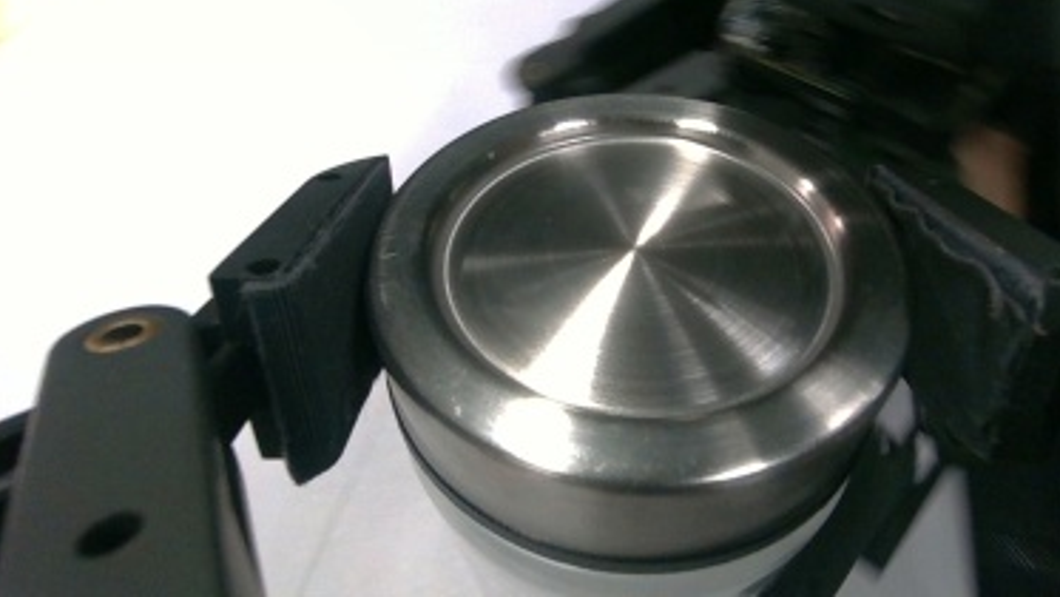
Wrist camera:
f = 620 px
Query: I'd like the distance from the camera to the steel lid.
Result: Approx. 3.4 inches.
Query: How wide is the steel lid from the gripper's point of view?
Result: Approx. 2.7 inches.
